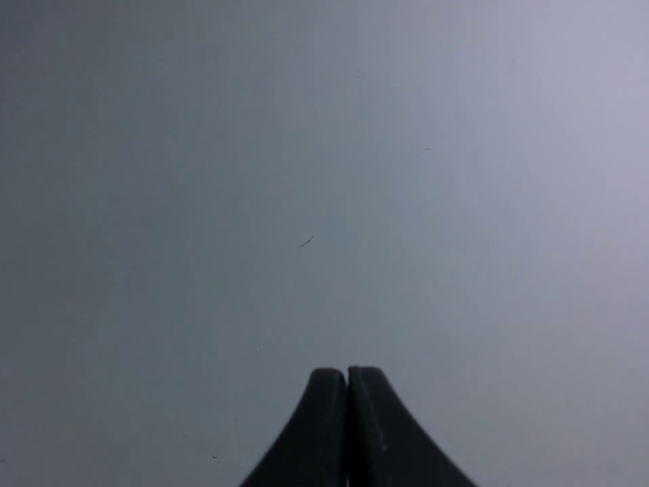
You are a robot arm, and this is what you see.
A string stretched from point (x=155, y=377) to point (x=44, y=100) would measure 17 in.
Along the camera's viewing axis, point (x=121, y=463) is 35 in out.
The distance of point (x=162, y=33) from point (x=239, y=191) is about 10 in.
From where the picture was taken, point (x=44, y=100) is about 35 in away.
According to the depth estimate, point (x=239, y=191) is 34 in from the camera.
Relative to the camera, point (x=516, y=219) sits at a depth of 31 in.
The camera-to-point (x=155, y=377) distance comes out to 34 in.
